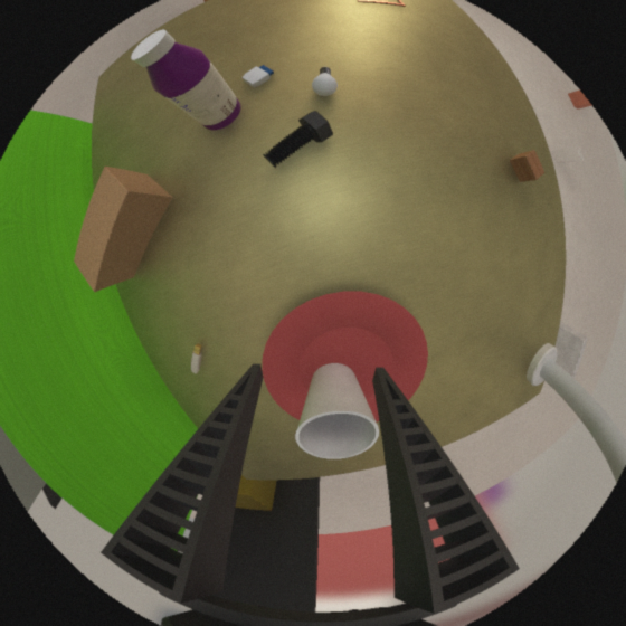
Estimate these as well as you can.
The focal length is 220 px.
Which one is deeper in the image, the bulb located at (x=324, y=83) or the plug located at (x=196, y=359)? the plug
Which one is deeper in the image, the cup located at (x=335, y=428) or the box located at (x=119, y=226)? the cup
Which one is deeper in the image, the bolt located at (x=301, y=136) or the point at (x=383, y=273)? the point at (x=383, y=273)
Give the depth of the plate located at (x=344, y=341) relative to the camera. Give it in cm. about 24.2cm
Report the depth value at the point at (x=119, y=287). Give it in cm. about 23.3cm
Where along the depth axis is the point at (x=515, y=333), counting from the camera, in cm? about 23.6cm
